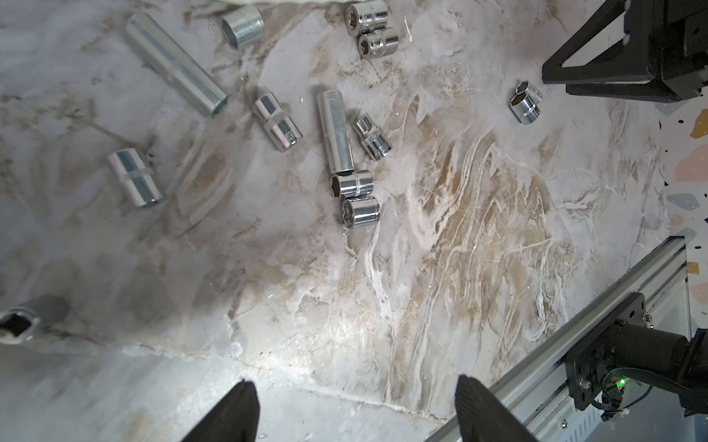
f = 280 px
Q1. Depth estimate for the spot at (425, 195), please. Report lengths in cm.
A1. approximately 22.7 cm

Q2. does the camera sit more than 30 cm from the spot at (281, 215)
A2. nope

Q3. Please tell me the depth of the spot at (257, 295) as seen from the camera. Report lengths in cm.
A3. approximately 16.8 cm

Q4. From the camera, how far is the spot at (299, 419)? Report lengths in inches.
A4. approximately 7.0 in

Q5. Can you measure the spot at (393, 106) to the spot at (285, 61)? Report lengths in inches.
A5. approximately 3.2 in

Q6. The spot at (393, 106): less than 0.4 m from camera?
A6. yep

